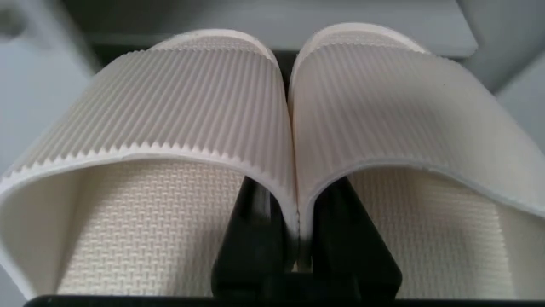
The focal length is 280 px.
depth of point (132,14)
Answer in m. 0.229 m, roughly.
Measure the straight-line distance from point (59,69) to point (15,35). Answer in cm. 2.5 cm
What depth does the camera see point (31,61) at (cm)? Somewhere near 15.7 cm.
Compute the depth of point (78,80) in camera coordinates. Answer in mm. The camera is 174 mm from point (78,80).
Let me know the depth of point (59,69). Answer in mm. The camera is 163 mm from point (59,69).
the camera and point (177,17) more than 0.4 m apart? Nope
